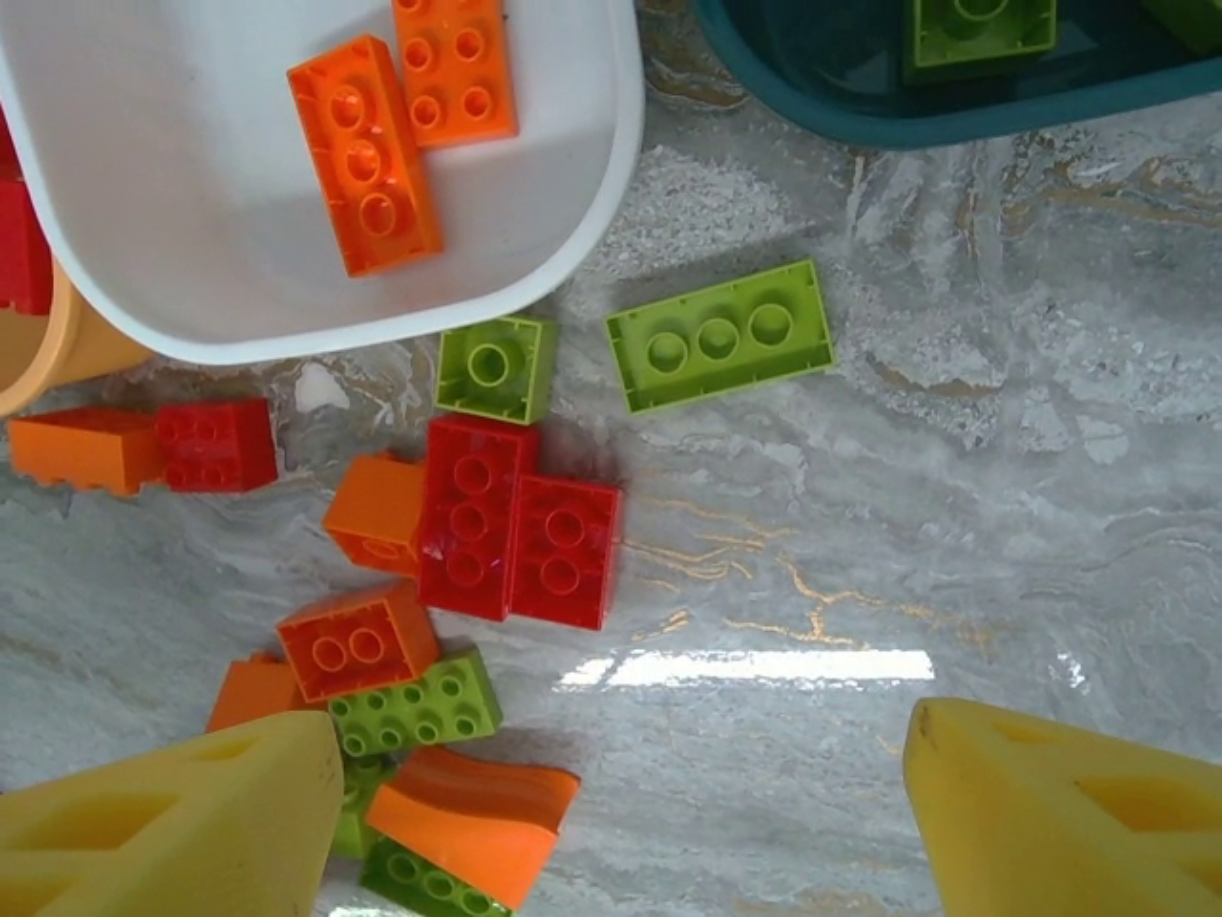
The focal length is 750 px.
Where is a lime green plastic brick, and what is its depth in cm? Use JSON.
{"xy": [745, 333], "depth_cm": 22.4}
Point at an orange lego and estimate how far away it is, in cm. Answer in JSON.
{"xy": [346, 90], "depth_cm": 22.1}
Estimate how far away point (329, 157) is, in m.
0.230
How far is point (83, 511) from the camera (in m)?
0.302
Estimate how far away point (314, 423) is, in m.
0.271
